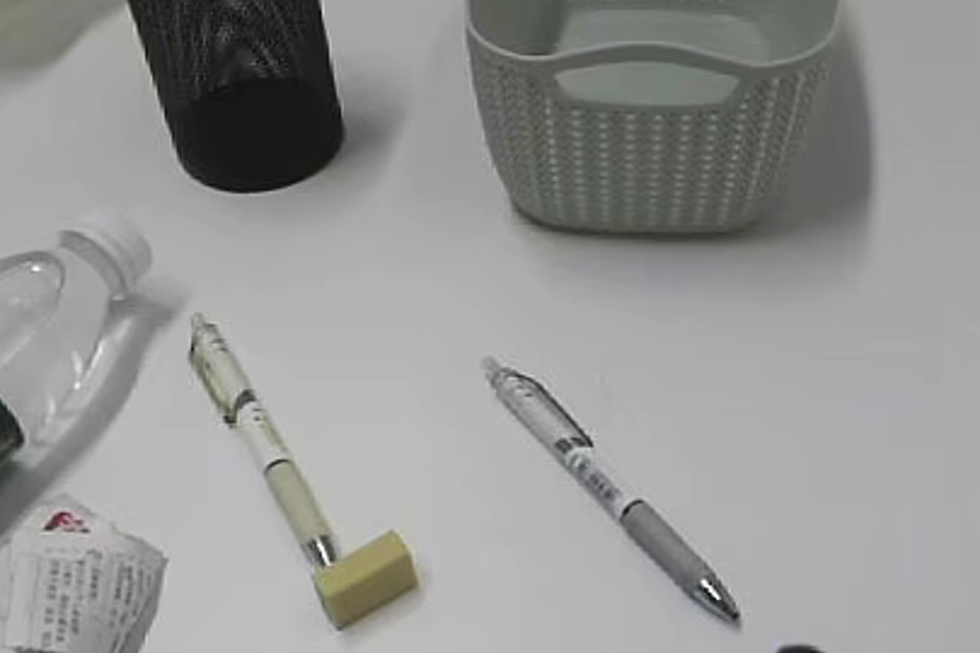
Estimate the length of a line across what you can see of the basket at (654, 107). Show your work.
Physical size: about 13.0 cm
Edge pixels: (477, 100), (816, 100)
Size in pixels = 816 - 477 = 339 px
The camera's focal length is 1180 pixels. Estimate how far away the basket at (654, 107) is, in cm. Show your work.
Depth = focal length * physical size / size in pixels = 1180 * 13.0 / 339 = 45.3 cm
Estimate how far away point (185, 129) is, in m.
0.514
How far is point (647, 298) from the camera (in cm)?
48.6
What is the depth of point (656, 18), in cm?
60.4
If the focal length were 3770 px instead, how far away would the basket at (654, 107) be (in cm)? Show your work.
Depth = focal length * physical size / size in pixels = 3770 * 13.0 / 339 = 144.6 cm
